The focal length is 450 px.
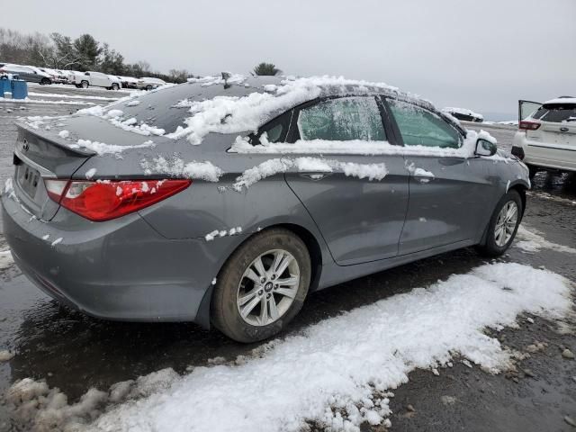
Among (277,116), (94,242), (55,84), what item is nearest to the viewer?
(94,242)

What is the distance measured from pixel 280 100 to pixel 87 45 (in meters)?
67.3

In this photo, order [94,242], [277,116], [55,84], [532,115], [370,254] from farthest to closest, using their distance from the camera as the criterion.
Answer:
[55,84], [532,115], [370,254], [277,116], [94,242]

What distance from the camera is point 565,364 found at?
2.86 meters

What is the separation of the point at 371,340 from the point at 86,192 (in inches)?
73.0

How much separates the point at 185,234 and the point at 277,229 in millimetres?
573

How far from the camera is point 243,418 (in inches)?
83.2

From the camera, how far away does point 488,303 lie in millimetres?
3500

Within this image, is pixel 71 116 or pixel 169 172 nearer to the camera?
pixel 169 172

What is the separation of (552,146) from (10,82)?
2096 centimetres

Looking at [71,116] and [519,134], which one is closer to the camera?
[71,116]

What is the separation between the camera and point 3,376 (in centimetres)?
233

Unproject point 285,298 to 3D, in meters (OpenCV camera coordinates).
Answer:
(-0.01, 0.51, 2.84)

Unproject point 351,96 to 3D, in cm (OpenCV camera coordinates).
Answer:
(44, -83, 318)

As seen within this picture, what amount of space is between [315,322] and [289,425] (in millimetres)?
999

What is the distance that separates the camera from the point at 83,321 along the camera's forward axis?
2885mm

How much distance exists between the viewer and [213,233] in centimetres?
236

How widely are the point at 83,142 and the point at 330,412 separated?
1850 millimetres

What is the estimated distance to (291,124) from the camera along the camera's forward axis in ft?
9.12

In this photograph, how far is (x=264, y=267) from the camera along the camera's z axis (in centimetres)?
267

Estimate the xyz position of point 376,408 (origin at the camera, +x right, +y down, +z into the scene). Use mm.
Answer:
(446, 967, 2287)

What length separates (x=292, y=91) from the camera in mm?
2885

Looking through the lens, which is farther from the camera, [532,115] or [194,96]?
[532,115]
